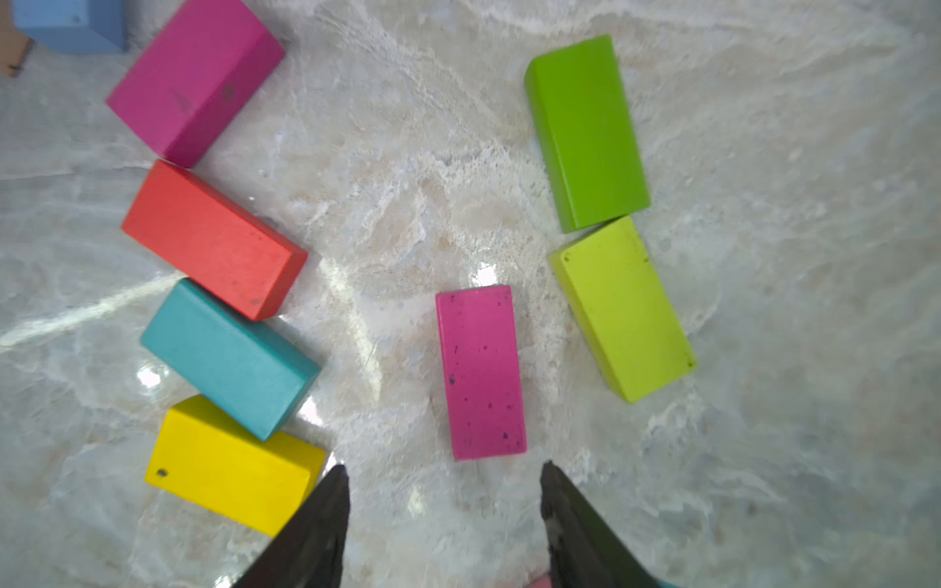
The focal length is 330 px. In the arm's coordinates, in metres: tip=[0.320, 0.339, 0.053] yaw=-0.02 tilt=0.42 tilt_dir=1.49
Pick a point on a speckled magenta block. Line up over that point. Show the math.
Speckled magenta block: pixel (481, 371)
Where the gripper would land: (449, 434)
Offset right in the image ≈ 0.012 m
Offset up in the image ≈ 0.022 m
Image right, in the arm's axes = (cos(yaw), sin(yaw)) = (cos(-0.02), sin(-0.02)) = (1.000, -0.020)
Image up, in the arm's axes = (-sin(yaw), cos(yaw)) = (0.020, 1.000)
Move = offset right × image right + offset up × image up = 0.012 × (1.000, -0.020) + 0.022 × (0.020, 1.000) = (0.012, 0.022) m
New position = tip + move = (0.320, 0.339) + (0.012, 0.022) = (0.332, 0.361) m
Distance to move = √(0.012² + 0.022²) = 0.025 m
Lined up already (within 0.02 m)? 0.025 ≥ 0.02, so no
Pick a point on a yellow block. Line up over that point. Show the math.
Yellow block: pixel (230, 463)
Where the gripper would land: (449, 434)
Offset right in the image ≈ -0.083 m
Offset up in the image ≈ -0.012 m
Image right, in the arm's axes = (cos(yaw), sin(yaw)) = (cos(-0.02), sin(-0.02)) = (1.000, -0.020)
Image up, in the arm's axes = (-sin(yaw), cos(yaw)) = (0.020, 1.000)
Move = offset right × image right + offset up × image up = -0.083 × (1.000, -0.020) + (-0.012) × (0.020, 1.000) = (-0.083, -0.010) m
New position = tip + move = (0.320, 0.339) + (-0.083, -0.010) = (0.237, 0.329) m
Distance to move = √((-0.083)² + (-0.010)²) = 0.084 m
Lined up already (within 0.02 m)? 0.084 ≥ 0.02, so no
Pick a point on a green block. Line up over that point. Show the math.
Green block: pixel (584, 133)
Where the gripper would land: (449, 434)
Offset right in the image ≈ 0.048 m
Offset up in the image ≈ 0.103 m
Image right, in the arm's axes = (cos(yaw), sin(yaw)) = (cos(-0.02), sin(-0.02)) = (1.000, -0.020)
Image up, in the arm's axes = (-sin(yaw), cos(yaw)) = (0.020, 1.000)
Move = offset right × image right + offset up × image up = 0.048 × (1.000, -0.020) + 0.103 × (0.020, 1.000) = (0.050, 0.102) m
New position = tip + move = (0.320, 0.339) + (0.050, 0.102) = (0.370, 0.441) m
Distance to move = √(0.050² + 0.102²) = 0.114 m
Lined up already (within 0.02 m)? 0.114 ≥ 0.02, so no
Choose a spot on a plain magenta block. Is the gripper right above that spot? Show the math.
Plain magenta block: pixel (194, 77)
Where the gripper would land: (449, 434)
Offset right in the image ≈ -0.092 m
Offset up in the image ≈ 0.122 m
Image right, in the arm's axes = (cos(yaw), sin(yaw)) = (cos(-0.02), sin(-0.02)) = (1.000, -0.020)
Image up, in the arm's axes = (-sin(yaw), cos(yaw)) = (0.020, 1.000)
Move = offset right × image right + offset up × image up = -0.092 × (1.000, -0.020) + 0.122 × (0.020, 1.000) = (-0.090, 0.124) m
New position = tip + move = (0.320, 0.339) + (-0.090, 0.124) = (0.230, 0.463) m
Distance to move = √((-0.090)² + 0.124²) = 0.153 m
Lined up (within 0.02 m)? 0.153 ≥ 0.02, so no
